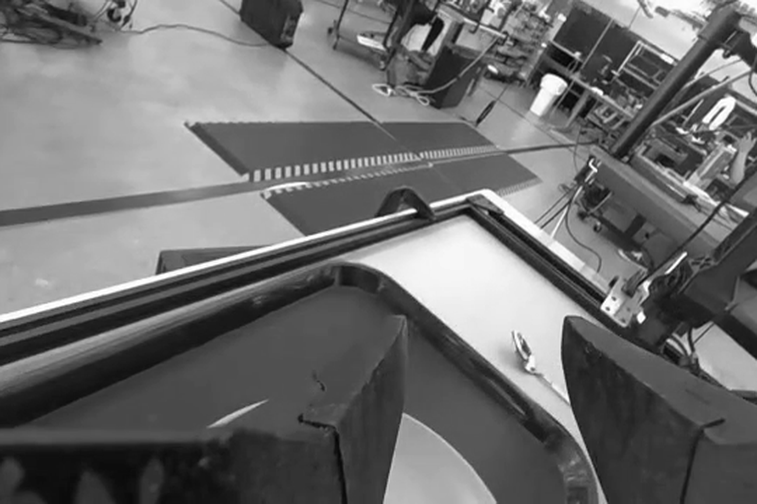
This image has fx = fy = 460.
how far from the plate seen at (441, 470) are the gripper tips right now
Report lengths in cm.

29.1

